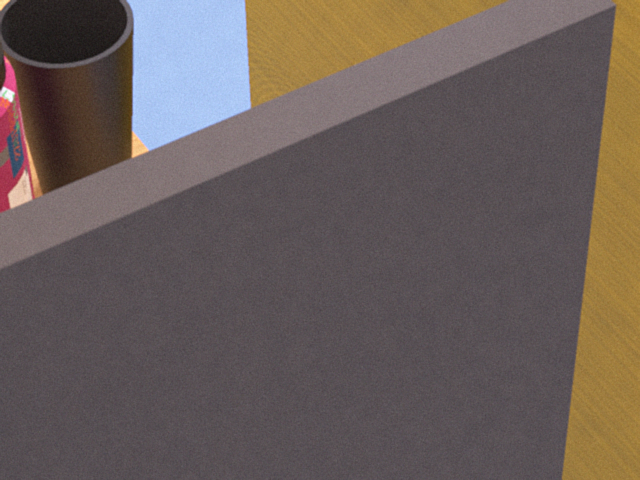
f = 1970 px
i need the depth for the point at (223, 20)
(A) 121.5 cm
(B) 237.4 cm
(B)
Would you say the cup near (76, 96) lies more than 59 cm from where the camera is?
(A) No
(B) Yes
(B)
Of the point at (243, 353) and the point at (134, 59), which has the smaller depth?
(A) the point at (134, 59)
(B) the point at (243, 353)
(B)
